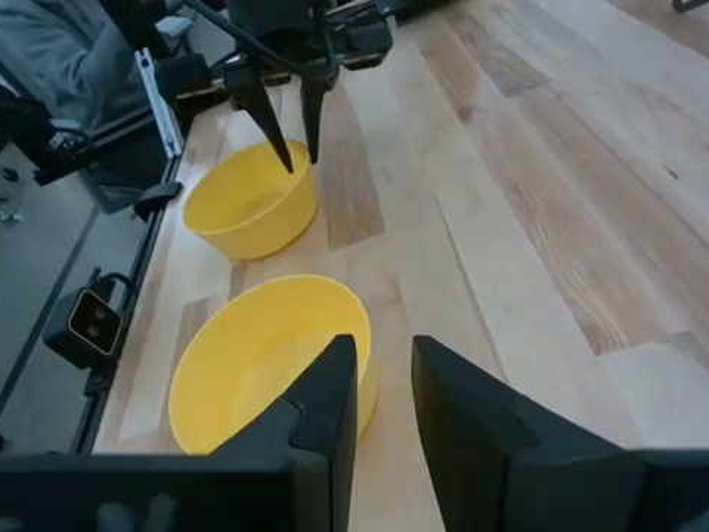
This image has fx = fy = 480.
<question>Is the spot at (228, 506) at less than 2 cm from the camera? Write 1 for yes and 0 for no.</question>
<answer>0</answer>
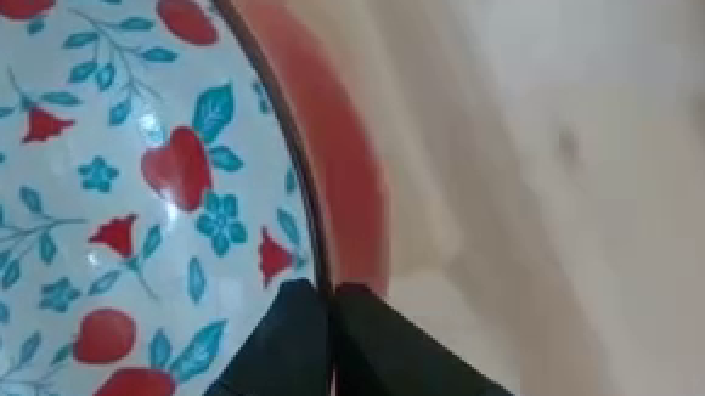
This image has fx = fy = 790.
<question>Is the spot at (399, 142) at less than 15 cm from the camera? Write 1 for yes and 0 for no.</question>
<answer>0</answer>
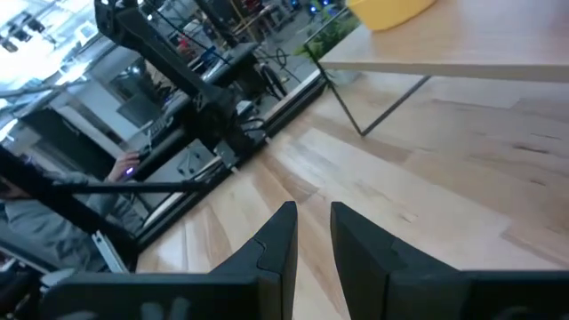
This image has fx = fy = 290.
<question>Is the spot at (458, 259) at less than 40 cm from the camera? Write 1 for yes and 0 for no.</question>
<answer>1</answer>
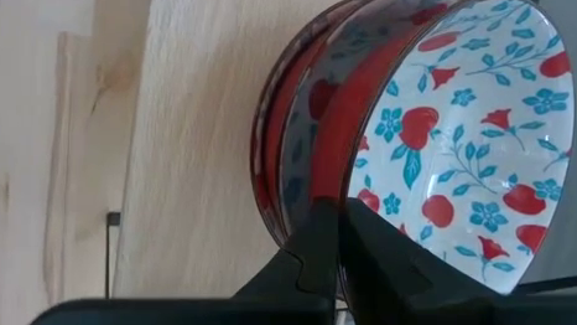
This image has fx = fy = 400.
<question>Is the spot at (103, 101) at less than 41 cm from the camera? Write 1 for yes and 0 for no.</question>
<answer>1</answer>
